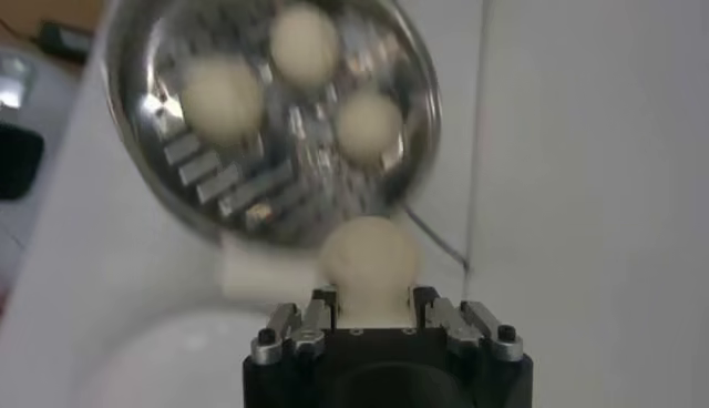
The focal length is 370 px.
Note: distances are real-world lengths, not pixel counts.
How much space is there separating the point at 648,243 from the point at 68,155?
2.466 feet

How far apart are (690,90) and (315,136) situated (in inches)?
20.38

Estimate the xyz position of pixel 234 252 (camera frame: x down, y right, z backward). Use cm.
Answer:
(3.6, -10.7, -31.6)

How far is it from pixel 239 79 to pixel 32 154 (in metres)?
0.803

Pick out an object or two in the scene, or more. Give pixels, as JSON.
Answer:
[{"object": "steamer", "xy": [165, 189]}]

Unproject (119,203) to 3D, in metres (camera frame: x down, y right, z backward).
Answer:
(-0.009, -0.295, -0.449)

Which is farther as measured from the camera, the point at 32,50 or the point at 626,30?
the point at 32,50

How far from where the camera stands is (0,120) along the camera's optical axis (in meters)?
0.840

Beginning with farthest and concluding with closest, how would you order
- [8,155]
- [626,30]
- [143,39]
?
[8,155], [626,30], [143,39]

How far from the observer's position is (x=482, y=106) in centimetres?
67.9

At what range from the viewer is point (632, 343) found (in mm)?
464

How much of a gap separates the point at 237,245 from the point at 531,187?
0.465 meters

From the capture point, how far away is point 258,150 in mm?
382

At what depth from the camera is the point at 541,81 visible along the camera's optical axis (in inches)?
23.97

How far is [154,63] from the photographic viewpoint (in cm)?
34.7

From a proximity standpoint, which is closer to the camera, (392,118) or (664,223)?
(392,118)

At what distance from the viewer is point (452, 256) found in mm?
612

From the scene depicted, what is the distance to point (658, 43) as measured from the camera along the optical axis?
1.734ft
